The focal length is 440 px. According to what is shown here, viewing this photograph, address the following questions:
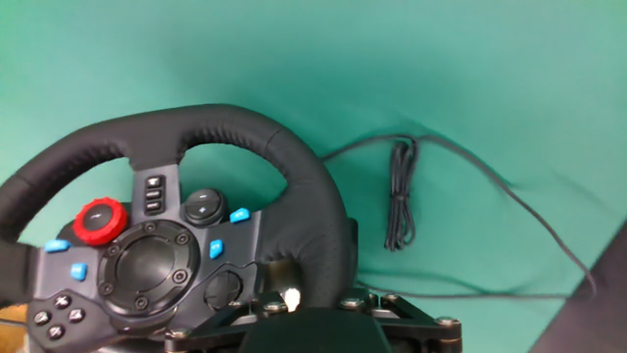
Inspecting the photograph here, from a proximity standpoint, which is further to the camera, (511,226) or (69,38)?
(69,38)

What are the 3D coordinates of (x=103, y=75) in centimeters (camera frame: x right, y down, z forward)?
(-21.7, -10.9, 45.0)

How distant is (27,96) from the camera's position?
47.0 cm

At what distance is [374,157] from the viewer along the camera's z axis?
420 mm

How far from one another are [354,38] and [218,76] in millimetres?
135

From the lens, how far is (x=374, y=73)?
15.90 inches

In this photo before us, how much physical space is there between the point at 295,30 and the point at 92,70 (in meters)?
0.214

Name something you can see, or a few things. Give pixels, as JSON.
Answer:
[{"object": "loose black cable", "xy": [402, 200]}]

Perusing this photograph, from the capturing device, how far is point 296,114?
1.393 ft

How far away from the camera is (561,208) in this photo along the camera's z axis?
0.399m

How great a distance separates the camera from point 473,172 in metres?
0.407

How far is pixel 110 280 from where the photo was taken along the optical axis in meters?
0.277

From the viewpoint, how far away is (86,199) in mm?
487

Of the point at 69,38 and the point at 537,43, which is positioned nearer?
the point at 537,43

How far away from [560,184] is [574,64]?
10.4cm

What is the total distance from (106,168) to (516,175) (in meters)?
0.411

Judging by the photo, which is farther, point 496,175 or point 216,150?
point 216,150

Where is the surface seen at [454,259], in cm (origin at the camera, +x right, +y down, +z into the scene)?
(13.2, 7.3, 42.7)
